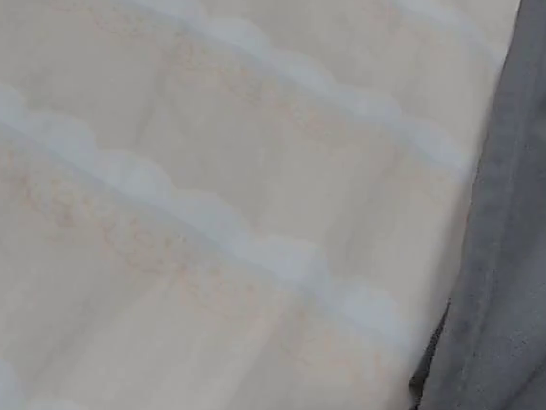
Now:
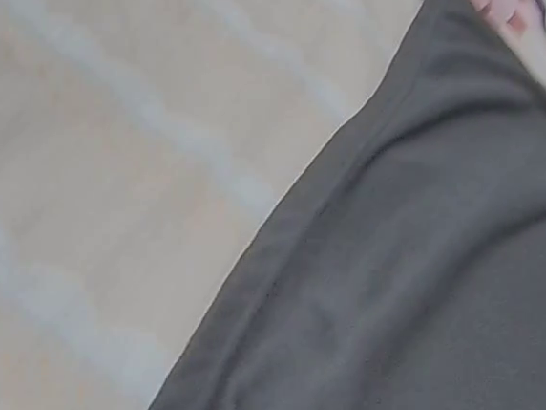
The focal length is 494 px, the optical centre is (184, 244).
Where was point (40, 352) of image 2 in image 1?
out of view
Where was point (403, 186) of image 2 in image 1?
[539, 243]
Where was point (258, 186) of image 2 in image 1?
[370, 300]
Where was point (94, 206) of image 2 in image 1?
[190, 379]
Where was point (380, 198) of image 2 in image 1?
[514, 269]
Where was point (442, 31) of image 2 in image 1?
out of view
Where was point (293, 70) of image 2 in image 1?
[391, 127]
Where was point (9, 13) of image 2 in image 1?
[58, 164]
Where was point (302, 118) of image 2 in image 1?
[410, 189]
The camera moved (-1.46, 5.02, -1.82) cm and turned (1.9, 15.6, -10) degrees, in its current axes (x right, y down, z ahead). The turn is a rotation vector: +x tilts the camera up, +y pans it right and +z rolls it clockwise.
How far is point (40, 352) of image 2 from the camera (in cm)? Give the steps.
Match in image 1: out of view, so can't triangulate
Depth ≈ 12.6 cm
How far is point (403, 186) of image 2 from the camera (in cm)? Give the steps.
Match in image 1: (539, 243)
Lens distortion: too large to triangulate
Depth ≈ 20.8 cm
